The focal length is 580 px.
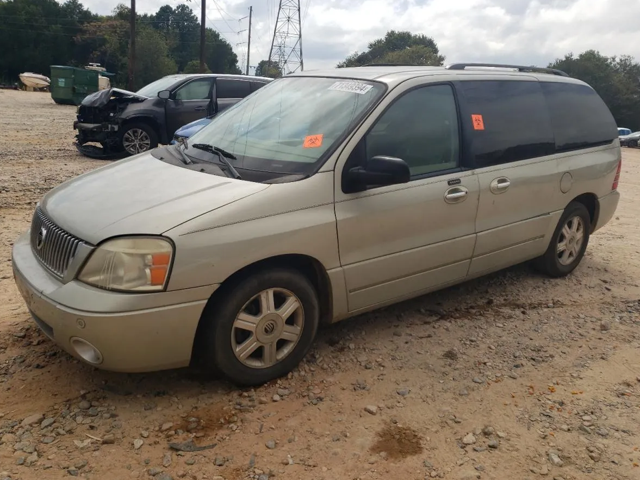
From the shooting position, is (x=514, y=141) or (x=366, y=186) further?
(x=514, y=141)

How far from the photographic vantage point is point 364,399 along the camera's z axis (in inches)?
128

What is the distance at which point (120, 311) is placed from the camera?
108 inches

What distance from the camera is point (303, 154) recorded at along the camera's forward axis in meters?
3.46

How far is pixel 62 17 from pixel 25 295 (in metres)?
68.3

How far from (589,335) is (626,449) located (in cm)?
143

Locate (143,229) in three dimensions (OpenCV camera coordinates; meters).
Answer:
(-0.86, -0.05, 2.83)

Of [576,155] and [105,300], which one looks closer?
[105,300]

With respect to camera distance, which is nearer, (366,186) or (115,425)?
(115,425)

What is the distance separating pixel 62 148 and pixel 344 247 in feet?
34.3

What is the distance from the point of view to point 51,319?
290 cm

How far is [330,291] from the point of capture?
3.45 meters

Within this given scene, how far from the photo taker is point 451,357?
12.4 feet

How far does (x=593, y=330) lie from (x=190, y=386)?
2.98 m

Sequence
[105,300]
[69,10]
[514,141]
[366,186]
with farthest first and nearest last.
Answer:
[69,10] > [514,141] > [366,186] > [105,300]

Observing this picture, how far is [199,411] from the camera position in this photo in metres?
3.06

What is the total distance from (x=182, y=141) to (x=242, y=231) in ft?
5.27

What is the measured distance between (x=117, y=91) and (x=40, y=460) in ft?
32.1

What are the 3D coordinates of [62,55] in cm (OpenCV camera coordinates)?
(-2602, -1871, 5832)

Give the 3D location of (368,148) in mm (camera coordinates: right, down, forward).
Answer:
(300, -560, 3519)

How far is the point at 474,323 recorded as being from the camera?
432 centimetres

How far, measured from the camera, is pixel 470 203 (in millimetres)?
4025

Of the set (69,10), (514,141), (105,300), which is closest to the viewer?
(105,300)
